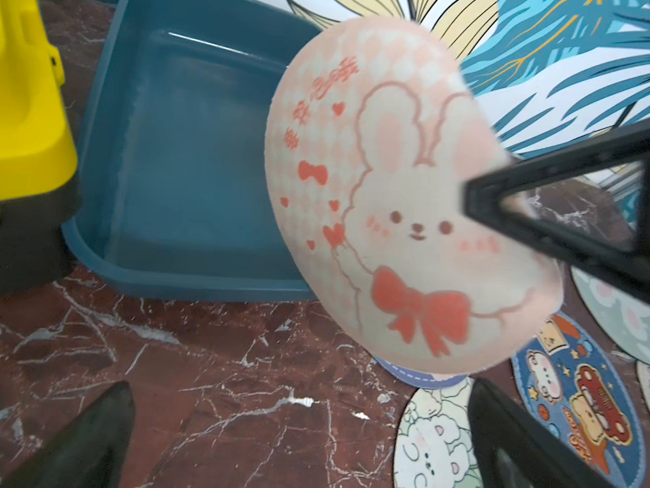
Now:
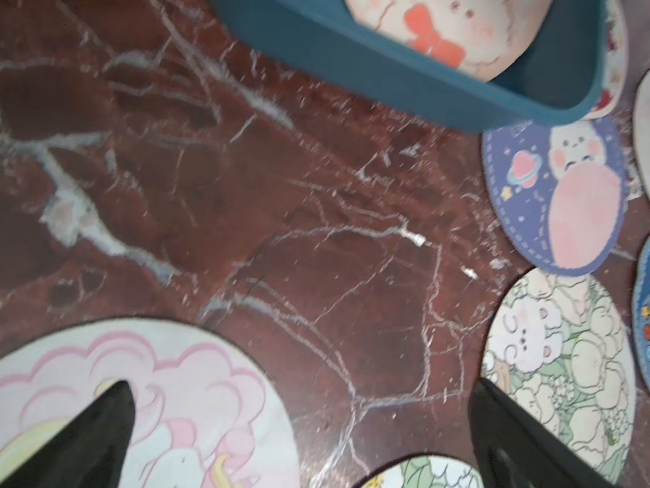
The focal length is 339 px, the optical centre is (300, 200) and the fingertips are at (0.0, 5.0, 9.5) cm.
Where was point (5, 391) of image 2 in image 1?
out of view
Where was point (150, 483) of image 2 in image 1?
out of view
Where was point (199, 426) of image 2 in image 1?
out of view
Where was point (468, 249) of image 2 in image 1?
[354, 394]
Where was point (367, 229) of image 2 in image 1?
[258, 409]
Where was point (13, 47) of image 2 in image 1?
out of view
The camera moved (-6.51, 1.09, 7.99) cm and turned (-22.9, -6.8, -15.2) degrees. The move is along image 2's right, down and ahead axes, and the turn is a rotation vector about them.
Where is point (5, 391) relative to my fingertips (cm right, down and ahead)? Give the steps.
Match in image 1: out of view, so can't triangulate
Depth ≈ 14.4 cm
Right of the camera ≈ -12.6 cm
Down from the camera ≈ 7.6 cm
From the fingertips = (right, down, depth) - fingertips = (-12.6, 7.6, 14.4) - (0.0, 5.0, 9.5) = (-12.6, 2.6, 4.9) cm
Would the fingertips close on that exact spot? no
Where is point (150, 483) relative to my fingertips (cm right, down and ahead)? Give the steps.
Match in image 1: out of view, so can't triangulate
Depth ≈ 15.9 cm
Right of the camera ≈ -7.0 cm
Down from the camera ≈ 12.5 cm
From the fingertips = (right, down, depth) - fingertips = (-7.0, 12.5, 15.9) - (0.0, 5.0, 9.5) = (-7.0, 7.5, 6.4) cm
Would the fingertips close on that exact spot? no
